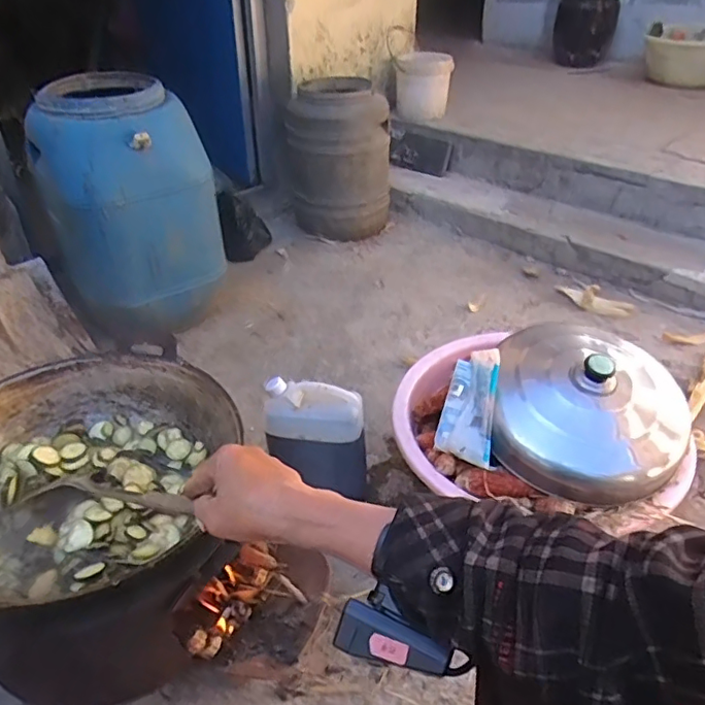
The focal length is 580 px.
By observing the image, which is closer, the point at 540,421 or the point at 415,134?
the point at 540,421

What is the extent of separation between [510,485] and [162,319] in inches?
34.86

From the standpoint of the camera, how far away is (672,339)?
4.526 ft

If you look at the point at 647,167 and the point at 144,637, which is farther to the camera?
the point at 647,167

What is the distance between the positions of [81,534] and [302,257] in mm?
1266

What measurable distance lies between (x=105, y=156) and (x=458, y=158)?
1.290 metres

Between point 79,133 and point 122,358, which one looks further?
point 79,133

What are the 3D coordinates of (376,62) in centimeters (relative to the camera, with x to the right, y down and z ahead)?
(8.3, -99.1, 198.5)

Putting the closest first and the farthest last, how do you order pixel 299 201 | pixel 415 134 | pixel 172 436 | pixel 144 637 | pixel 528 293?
pixel 144 637 < pixel 172 436 < pixel 528 293 < pixel 299 201 < pixel 415 134

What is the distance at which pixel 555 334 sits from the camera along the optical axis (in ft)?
3.086

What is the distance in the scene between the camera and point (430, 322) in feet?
4.752

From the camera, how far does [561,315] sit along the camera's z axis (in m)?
1.472

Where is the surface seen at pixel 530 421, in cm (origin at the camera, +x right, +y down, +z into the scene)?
(24.2, 9.3, 79.1)

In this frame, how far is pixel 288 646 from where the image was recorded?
62.0cm

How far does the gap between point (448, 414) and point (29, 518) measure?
0.568m

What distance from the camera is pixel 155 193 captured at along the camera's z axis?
3.826 feet

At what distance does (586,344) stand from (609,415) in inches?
4.83

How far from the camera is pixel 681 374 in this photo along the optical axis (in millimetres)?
1278

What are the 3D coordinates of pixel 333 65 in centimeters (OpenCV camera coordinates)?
(-6.1, -92.0, 186.3)

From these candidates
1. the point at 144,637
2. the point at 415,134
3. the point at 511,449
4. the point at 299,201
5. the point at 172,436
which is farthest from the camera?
the point at 415,134

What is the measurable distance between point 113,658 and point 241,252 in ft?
4.464

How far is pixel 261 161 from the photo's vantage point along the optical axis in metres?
2.004

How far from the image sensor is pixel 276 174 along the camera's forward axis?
2.009 metres
